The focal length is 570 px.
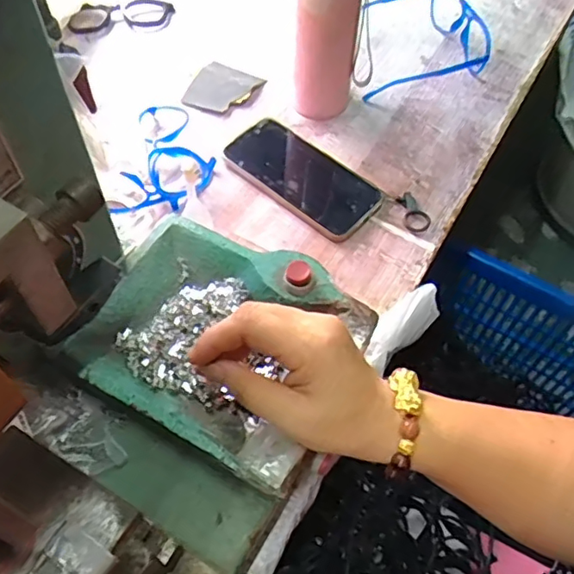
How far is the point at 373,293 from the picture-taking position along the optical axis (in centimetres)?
50.8

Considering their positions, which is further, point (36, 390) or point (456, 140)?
point (456, 140)

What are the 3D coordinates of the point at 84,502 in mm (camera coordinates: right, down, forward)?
(-82, 87, 231)

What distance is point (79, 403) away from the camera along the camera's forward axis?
393 mm

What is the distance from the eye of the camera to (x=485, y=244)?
4.885 ft

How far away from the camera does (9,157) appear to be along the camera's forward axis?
0.291 meters

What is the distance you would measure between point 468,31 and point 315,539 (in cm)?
59.5

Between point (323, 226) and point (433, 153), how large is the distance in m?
0.160

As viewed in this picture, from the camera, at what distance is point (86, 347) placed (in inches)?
15.52

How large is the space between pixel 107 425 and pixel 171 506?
0.070m

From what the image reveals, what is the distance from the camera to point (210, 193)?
1.855 feet

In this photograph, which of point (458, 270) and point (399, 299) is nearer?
point (399, 299)

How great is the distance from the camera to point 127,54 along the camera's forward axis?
2.285ft

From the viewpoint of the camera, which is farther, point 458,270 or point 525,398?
point 525,398

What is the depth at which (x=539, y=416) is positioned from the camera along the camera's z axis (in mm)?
373

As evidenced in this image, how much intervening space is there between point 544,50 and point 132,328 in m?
0.603

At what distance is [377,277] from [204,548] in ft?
0.893

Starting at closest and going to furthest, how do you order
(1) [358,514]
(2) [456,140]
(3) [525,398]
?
(1) [358,514]
(2) [456,140]
(3) [525,398]

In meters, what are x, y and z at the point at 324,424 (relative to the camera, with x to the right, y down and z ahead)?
(0.021, 0.078, 0.324)

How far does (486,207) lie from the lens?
1.485 m

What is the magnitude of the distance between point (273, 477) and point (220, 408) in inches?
2.40

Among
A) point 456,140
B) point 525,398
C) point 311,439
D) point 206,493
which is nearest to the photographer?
point 311,439

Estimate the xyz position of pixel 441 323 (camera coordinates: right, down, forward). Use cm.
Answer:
(29.4, 7.0, 108.2)
